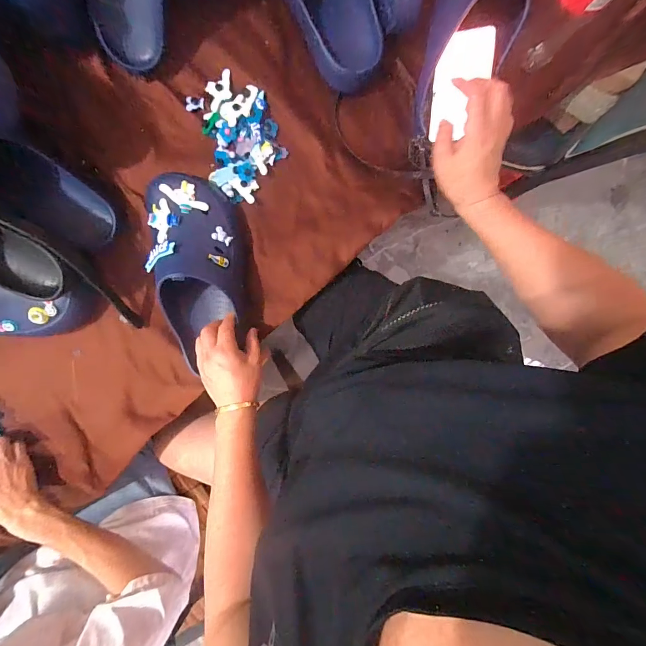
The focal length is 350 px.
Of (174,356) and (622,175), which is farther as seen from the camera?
(622,175)

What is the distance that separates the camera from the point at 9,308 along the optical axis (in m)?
0.47

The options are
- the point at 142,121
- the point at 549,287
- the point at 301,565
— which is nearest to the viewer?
the point at 301,565

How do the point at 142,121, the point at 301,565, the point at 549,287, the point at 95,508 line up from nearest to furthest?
the point at 301,565 < the point at 549,287 < the point at 142,121 < the point at 95,508

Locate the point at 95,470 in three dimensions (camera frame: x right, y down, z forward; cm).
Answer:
(-35.1, 22.7, 54.7)

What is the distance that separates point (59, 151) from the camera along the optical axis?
0.46m

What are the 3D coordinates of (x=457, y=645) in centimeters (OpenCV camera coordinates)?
(5.6, 13.4, 14.7)

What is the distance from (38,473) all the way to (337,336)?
49.6 centimetres

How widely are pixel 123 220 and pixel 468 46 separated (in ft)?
1.76

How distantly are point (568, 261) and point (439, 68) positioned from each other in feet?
1.04

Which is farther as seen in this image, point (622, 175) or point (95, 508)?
point (622, 175)

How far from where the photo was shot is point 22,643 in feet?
1.58

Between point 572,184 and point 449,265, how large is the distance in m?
0.61

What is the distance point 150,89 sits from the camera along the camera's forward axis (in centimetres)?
49.4

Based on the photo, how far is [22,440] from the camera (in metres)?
0.53

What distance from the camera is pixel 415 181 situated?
1.681 ft

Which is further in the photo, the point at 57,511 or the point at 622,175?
the point at 622,175

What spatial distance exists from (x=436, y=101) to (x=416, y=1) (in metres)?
0.12

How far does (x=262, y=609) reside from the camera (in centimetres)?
24.1

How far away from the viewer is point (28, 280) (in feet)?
1.45

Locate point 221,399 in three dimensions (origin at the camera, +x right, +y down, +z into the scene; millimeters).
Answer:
(-129, 97, 451)

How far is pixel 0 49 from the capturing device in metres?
0.40

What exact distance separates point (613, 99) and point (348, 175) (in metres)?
0.47
